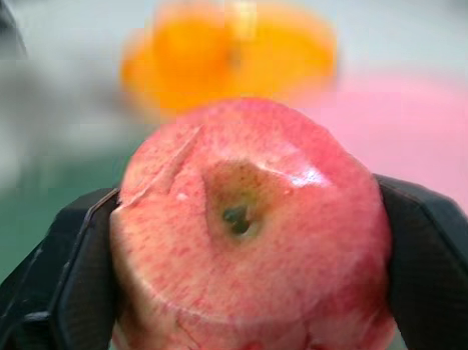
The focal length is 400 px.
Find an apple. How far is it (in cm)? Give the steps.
Location: (252, 234)
Endpoints: (112, 259), (390, 251)
Span in the image = sqrt((390 - 112)^2 + (259 - 251)^2) = 278 px
True span: about 5.3 cm
Distance = focal length * true span / span in the image = 400 * 5.3 / 278 = 7.6 cm
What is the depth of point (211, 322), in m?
0.065
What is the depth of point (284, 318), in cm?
6.5
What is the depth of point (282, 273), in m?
0.069
